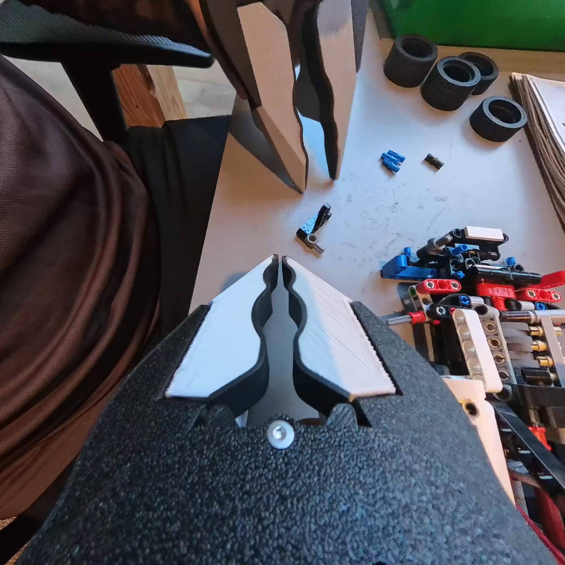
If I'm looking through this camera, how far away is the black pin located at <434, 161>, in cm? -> 20.5 cm, roughly.
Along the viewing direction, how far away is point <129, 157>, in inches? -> Somewhere near 11.6 in.
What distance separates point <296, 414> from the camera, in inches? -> About 5.5 in from the camera.
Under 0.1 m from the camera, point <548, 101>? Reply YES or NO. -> NO
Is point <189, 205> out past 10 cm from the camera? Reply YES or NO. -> YES
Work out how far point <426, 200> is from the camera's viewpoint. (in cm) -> That's 19.6 cm.
